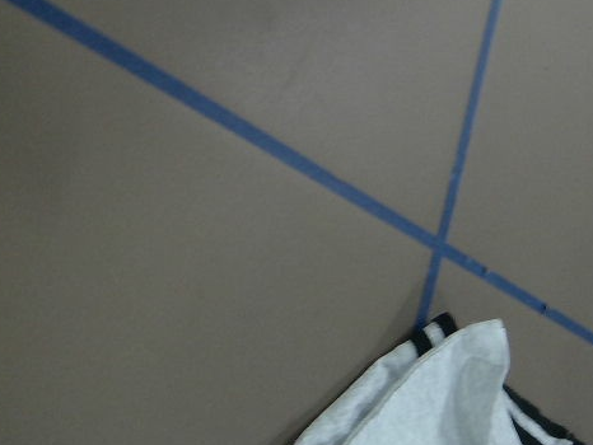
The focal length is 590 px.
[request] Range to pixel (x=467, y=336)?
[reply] About 0.39 m.
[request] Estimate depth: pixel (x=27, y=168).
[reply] About 0.25 m.
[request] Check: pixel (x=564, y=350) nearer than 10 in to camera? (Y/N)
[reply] N.
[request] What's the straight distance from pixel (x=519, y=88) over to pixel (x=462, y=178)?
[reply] About 0.10 m.
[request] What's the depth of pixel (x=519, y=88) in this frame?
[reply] About 0.46 m.
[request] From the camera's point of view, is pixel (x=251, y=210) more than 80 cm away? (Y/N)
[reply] N.
